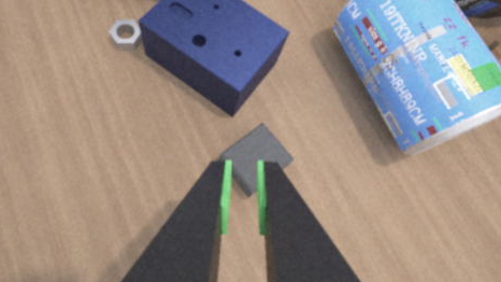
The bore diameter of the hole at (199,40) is 0.9cm.
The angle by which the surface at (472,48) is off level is 6°.
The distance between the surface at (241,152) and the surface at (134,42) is 11.0cm.
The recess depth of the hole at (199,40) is 1.1cm.
